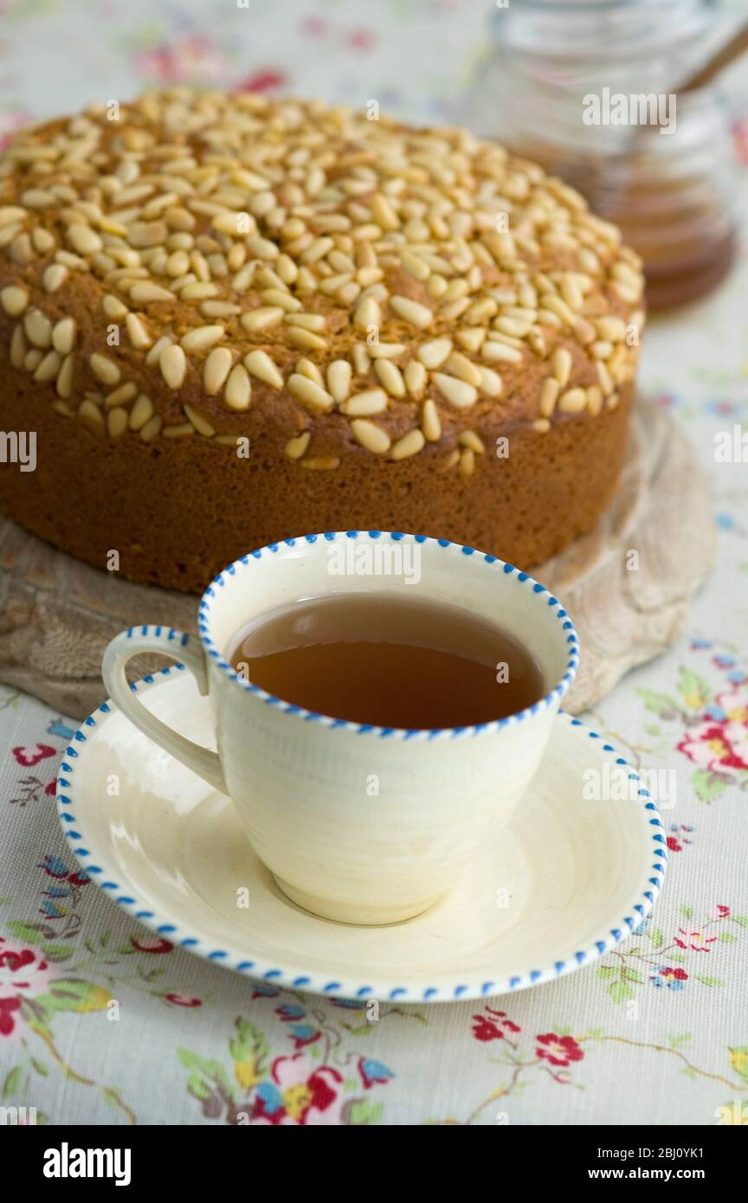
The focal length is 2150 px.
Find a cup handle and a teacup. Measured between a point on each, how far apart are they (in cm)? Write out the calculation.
Cup handle: pixel (138, 708), depth ≈ 50.7 cm
Teacup: pixel (344, 758), depth ≈ 46.9 cm
Gap across the image ≈ 5.0 cm
Depth gap = 50.7 - 46.9 = 3.8 cm
Straight-line distance = √(gap across the image² + depth gap²) = √(5.0² + 3.8²) = 6.3 cm
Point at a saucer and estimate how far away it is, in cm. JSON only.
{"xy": [414, 959], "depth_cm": 49.3}
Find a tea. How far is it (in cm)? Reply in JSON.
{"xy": [387, 662], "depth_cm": 50.9}
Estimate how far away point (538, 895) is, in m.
0.514
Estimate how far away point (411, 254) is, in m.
0.631
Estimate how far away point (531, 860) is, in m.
0.526
